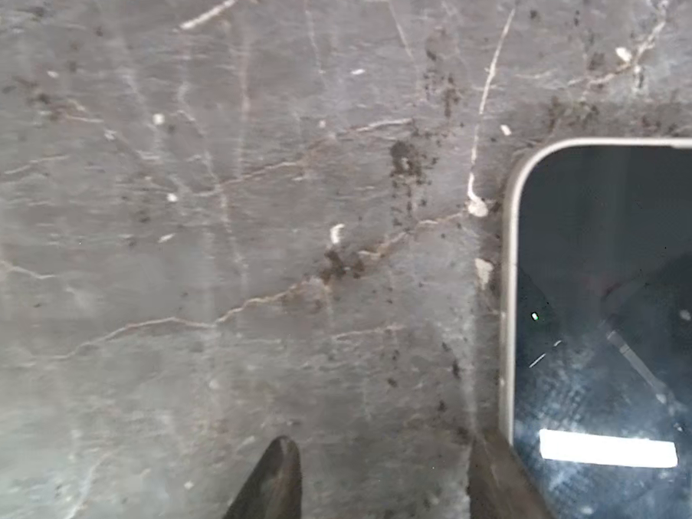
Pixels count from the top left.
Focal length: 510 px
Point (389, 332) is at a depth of 10.6 centimeters.
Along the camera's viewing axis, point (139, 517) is 11.6 centimeters out.
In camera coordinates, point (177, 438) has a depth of 11.3 centimeters.
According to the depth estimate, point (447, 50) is 9.6 centimeters from the camera.
